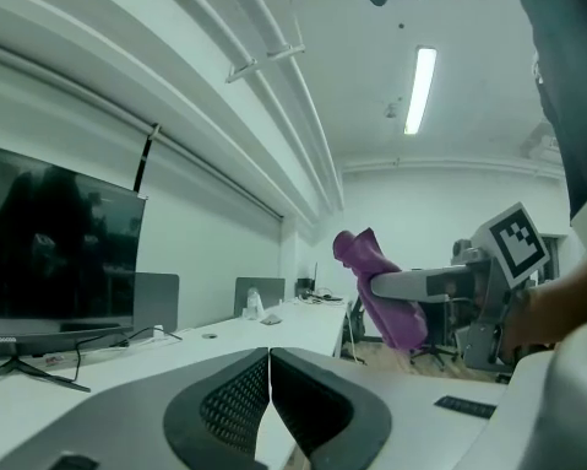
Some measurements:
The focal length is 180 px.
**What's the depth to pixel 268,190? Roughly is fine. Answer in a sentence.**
I'd estimate 1.7 metres.

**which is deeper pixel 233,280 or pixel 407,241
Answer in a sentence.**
Pixel 407,241 lies farther out.

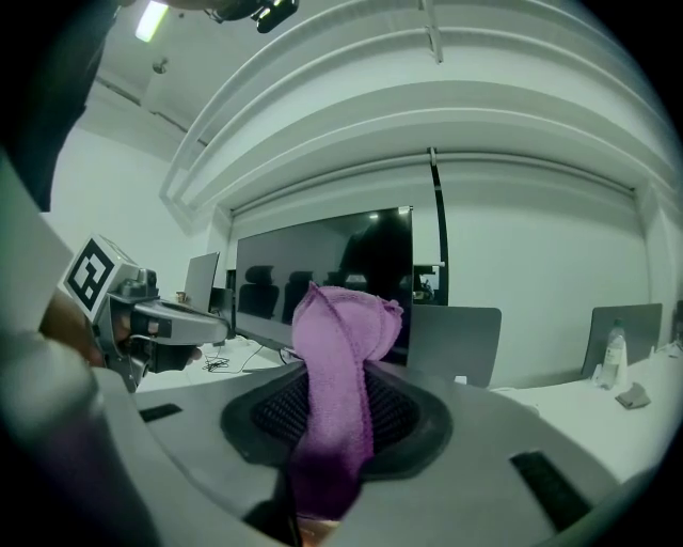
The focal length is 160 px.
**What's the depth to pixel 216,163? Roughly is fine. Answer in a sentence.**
I'd estimate 1.0 metres.

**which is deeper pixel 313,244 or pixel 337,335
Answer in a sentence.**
Pixel 313,244 lies farther out.

